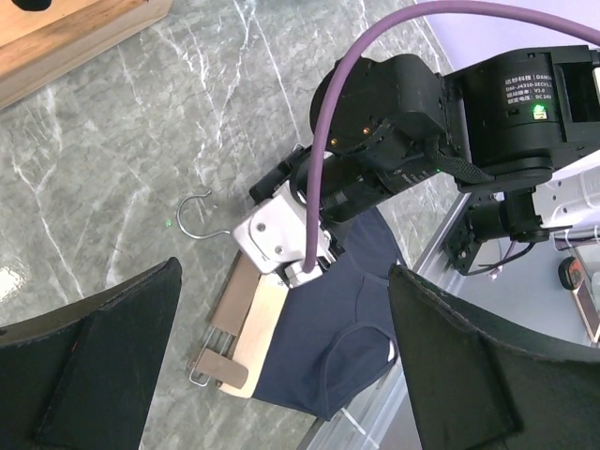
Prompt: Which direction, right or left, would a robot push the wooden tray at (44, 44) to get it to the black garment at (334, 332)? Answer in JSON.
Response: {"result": "right"}

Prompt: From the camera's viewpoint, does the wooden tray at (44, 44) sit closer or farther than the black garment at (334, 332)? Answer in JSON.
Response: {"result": "closer"}

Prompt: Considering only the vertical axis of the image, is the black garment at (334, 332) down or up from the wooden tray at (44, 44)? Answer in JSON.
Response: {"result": "down"}

